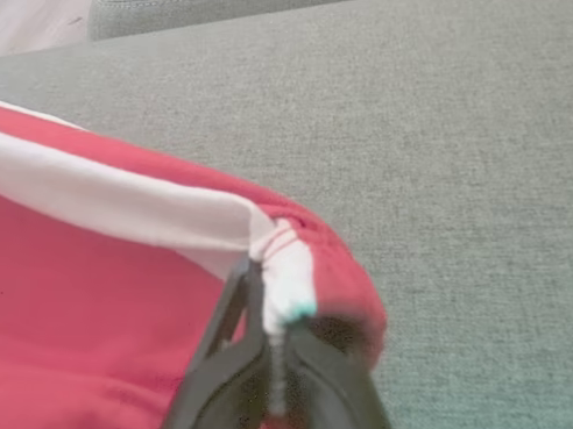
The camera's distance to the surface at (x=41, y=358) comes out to 160 mm.
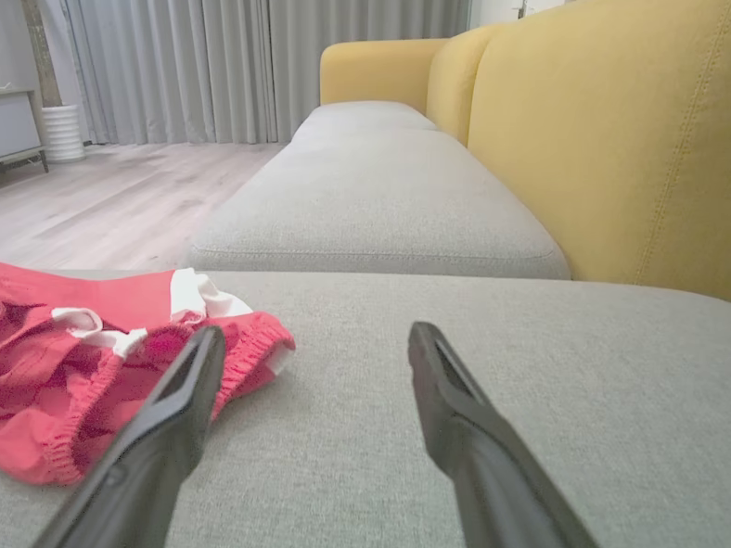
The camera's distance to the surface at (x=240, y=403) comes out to 256 mm.
